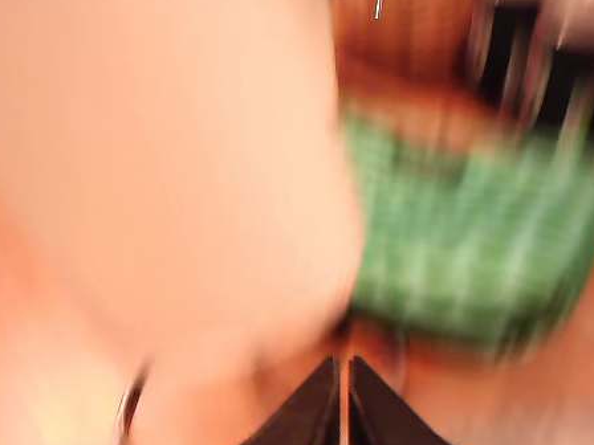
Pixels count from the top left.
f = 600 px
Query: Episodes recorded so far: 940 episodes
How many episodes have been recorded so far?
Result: A total of 940 episodes have been recorded so far.
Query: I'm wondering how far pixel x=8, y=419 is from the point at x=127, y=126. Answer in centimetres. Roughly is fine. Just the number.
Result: 21
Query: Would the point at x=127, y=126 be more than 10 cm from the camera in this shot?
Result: yes
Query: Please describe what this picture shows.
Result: The picture is a heavily blurred close view of a large pale, peach-toned shape beside a green patterned object on an orange-brown surface, with dark gripper parts at the bottom edge.
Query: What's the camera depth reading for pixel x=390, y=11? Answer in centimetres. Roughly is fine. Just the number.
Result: 45
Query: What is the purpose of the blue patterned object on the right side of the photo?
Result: The patterned object is green, not blue; its purpose is unclear.
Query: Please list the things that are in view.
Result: Large pale shape, green patterned object, dark blurred items, orange-brown surface, dark gripper parts
